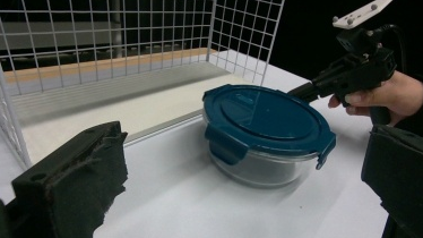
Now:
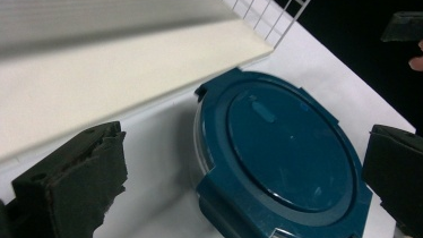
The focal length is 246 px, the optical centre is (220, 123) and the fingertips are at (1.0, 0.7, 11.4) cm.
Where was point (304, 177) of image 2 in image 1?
[279, 125]
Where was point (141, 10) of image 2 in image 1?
[159, 79]
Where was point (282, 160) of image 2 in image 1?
[261, 119]
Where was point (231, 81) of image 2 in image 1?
[223, 89]
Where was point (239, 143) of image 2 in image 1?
[230, 113]
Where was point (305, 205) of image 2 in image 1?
[280, 136]
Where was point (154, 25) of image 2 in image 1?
[168, 85]
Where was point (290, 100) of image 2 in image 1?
[263, 94]
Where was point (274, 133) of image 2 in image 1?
[254, 108]
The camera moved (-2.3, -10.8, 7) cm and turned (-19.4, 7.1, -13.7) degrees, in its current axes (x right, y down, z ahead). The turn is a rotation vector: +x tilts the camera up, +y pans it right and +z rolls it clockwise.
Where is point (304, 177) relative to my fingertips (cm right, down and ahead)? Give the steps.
Same point in image 1: (279, 125)
Lens distortion: small
With the camera's turn undone = (279, 125) rotated by (19.4, -7.1, 13.7) degrees = (258, 51)
Shift in y = 51 − 177 = -126 px
Pixels from centre = 51 − 123 = -72 px
Depth = (focal length × move down − pixels from centre × move ahead) / shift = (246 × (-10.8) − (-72) × 7) / (-126) = (-2656.8 − (-504)) / (-126) = -2152.8 / (-126) = 17.1 cm
Right of the camera = (x − centre x) × depth / focal length = (304 − 220) × 17.1 / 246 = 5.8 cm
Down from the camera = (y − centre y) × depth / focal length = (177 − 123) × 17.1 / 246 = 3.8 cm
From the fingertips = (right, down, depth) − fingertips = (5.8, 3.8, 17.1) − (1.0, 0.7, 11.4) = (4.8, 3.1, 5.7) cm
Between the fingers? no
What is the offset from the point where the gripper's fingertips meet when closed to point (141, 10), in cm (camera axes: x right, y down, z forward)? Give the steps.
Same point in image 1: (159, 79)
Lens distortion: small
With the camera's turn undone = (159, 79) rotated by (19.4, -7.1, 13.7) degrees = (140, -41)
Shift in y = -41 − 10 = -51 px
Pixels from centre = -41 − 123 = -164 px
Depth = (focal length × move down − pixels from centre × move ahead) / shift = (246 × (-10.8) − (-164) × 7) / (-51) = (-2656.8 − (-1148)) / (-51) = -1508.8 / (-51) = 29.6 cm
Right of the camera = (x − centre x) × depth / focal length = (141 − 220) × 29.6 / 246 = -9.5 cm
Down from the camera = (y − centre y) × depth / focal length = (10 − 123) × 29.6 / 246 = -13.6 cm
From the fingertips = (right, down, depth) − fingertips = (-9.5, -13.6, 29.6) − (1.0, 0.7, 11.4) = (-10.5, -14.3, 18.2) cm
Between the fingers? no
